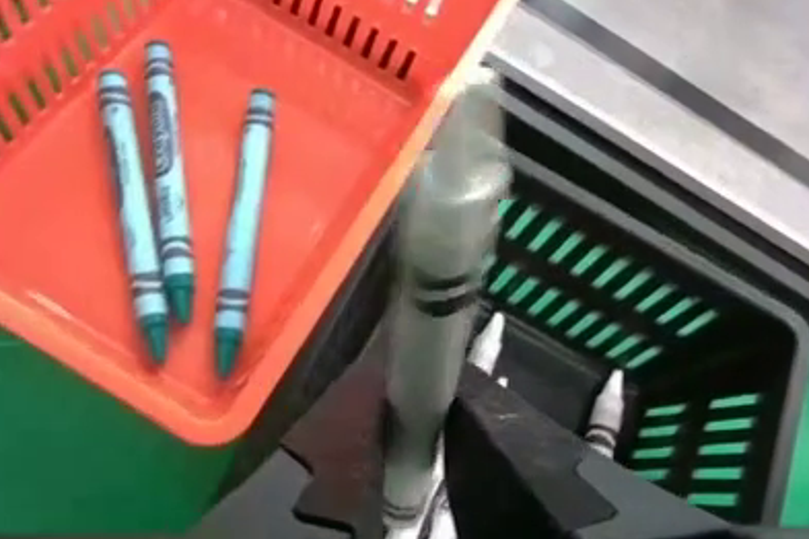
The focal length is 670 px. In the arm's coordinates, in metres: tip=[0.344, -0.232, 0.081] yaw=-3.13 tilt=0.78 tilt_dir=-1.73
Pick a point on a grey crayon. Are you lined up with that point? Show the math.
Grey crayon: pixel (433, 301)
Going straight down, the gripper lands at: (428, 398)
Offset right in the picture ~ -0.008 m
Offset up in the picture ~ 0.003 m
Picture right, in the arm's axes = (cos(yaw), sin(yaw)) = (cos(-3.13), sin(-3.13)) = (-1.000, -0.012)
Picture up, in the arm's axes = (-sin(yaw), cos(yaw)) = (0.012, -1.000)
Move = offset right * picture right + offset up * picture up = -0.008 * (-1.000, -0.012) + 0.003 * (0.012, -1.000) = (0.008, -0.003) m
New position = tip + move = (0.344, -0.232) + (0.008, -0.003) = (0.352, -0.235) m
Length of the move = sqrt(0.008**2 + (-0.003)**2) = 0.009 m
Lined up (within 0.02 m)? 0.009 < 0.02, so yes
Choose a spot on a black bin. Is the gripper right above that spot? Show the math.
Black bin: pixel (645, 365)
Going straight down, the gripper lands at: (428, 398)
Offset right in the picture ~ 0.086 m
Offset up in the picture ~ 0.031 m
Picture right, in the arm's axes = (cos(yaw), sin(yaw)) = (cos(-3.13), sin(-3.13)) = (-1.000, -0.012)
Picture up, in the arm's axes = (-sin(yaw), cos(yaw)) = (0.012, -1.000)
Move = offset right * picture right + offset up * picture up = 0.086 * (-1.000, -0.012) + 0.031 * (0.012, -1.000) = (-0.086, -0.032) m
New position = tip + move = (0.344, -0.232) + (-0.086, -0.032) = (0.258, -0.264) m
Length of the move = sqrt((-0.086)**2 + (-0.032)**2) = 0.092 m
Lined up (within 0.02 m)? 0.092 >= 0.02, so no
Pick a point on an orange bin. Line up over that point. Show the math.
Orange bin: pixel (38, 126)
Going straight down, the gripper lands at: (428, 398)
Offset right in the picture ~ -0.095 m
Offset up in the picture ~ 0.093 m
Picture right, in the arm's axes = (cos(yaw), sin(yaw)) = (cos(-3.13), sin(-3.13)) = (-1.000, -0.012)
Picture up, in the arm's axes = (-sin(yaw), cos(yaw)) = (0.012, -1.000)
Move = offset right * picture right + offset up * picture up = -0.095 * (-1.000, -0.012) + 0.093 * (0.012, -1.000) = (0.096, -0.092) m
New position = tip + move = (0.344, -0.232) + (0.096, -0.092) = (0.440, -0.324) m
Length of the move = sqrt(0.096**2 + (-0.092)**2) = 0.133 m
Lined up before moving (within 0.02 m)? 0.133 >= 0.02, so no
